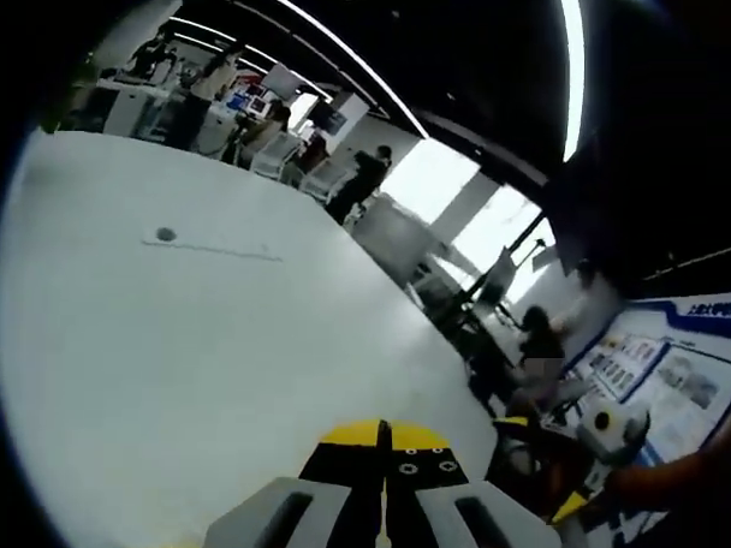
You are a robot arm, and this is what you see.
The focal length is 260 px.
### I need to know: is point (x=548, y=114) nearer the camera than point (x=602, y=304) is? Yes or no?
Yes

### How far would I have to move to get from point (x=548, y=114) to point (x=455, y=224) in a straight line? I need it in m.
2.95

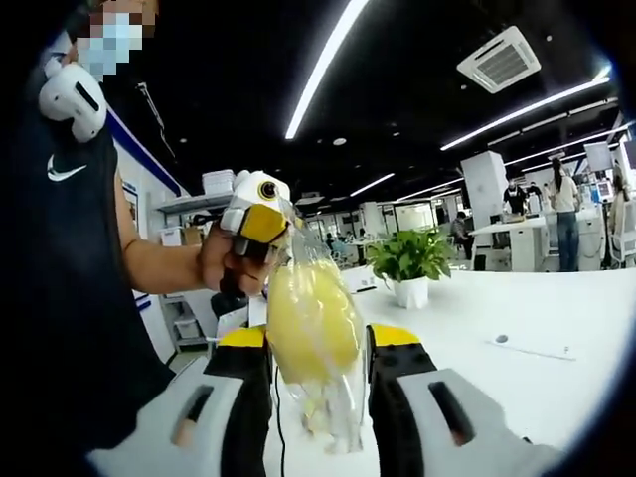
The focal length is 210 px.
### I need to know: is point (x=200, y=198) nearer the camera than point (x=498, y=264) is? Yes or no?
Yes

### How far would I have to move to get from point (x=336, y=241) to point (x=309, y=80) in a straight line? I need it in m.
4.74

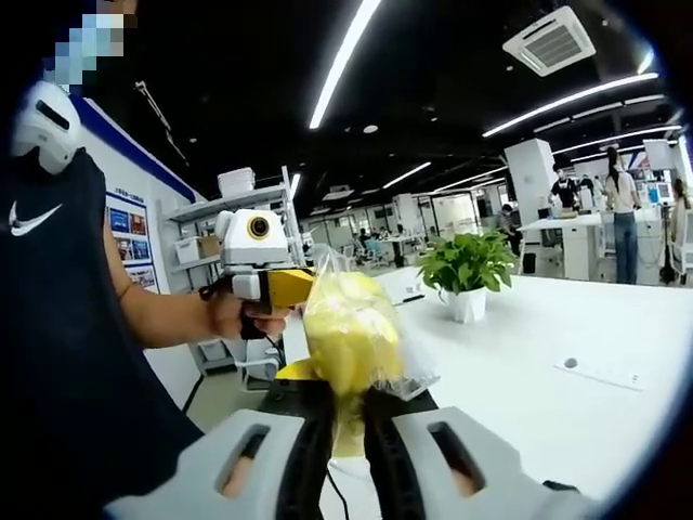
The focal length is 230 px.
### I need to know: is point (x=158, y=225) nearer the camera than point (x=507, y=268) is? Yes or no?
No

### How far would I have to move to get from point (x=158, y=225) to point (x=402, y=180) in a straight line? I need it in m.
5.41

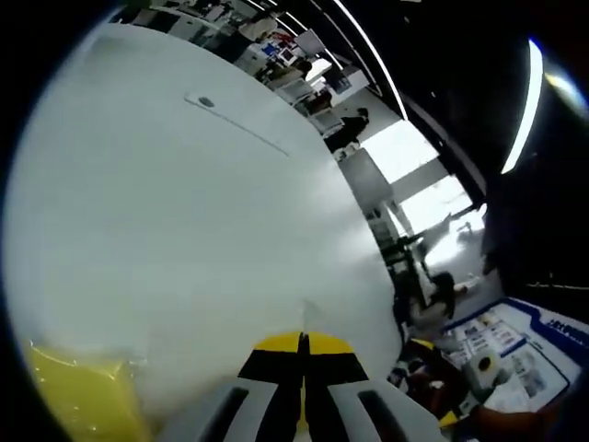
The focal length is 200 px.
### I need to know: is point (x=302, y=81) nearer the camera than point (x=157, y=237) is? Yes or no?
No

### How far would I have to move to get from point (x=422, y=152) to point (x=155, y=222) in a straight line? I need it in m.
5.48

